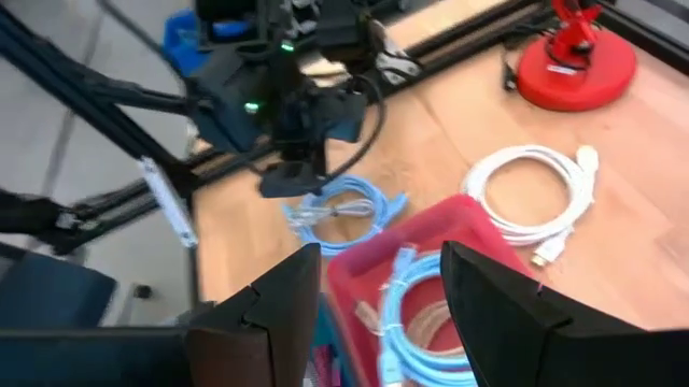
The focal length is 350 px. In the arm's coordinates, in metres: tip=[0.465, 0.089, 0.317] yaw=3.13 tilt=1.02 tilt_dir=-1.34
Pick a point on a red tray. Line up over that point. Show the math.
Red tray: at (455, 220)
Going straight down, the gripper lands at: (459, 370)
Error right in the image ≈ 0.021 m
Error up in the image ≈ 0.172 m
Image right, in the arm's axes = (cos(yaw), sin(yaw)) = (cos(3.13), sin(3.13)) = (-1.000, 0.012)
Image up, in the arm's axes = (-sin(yaw), cos(yaw)) = (-0.012, -1.000)
Move = error right × image right + error up × image up = 0.021 × (-1.000, 0.012) + 0.172 × (-0.012, -1.000) = (-0.023, -0.172) m
New position = tip + move = (0.465, 0.089) + (-0.023, -0.172) = (0.442, -0.083) m
Length of the move = √((-0.023)² + (-0.172)²) = 0.174 m
Lined up already (within 0.02 m)? 0.174 ≥ 0.02, so no
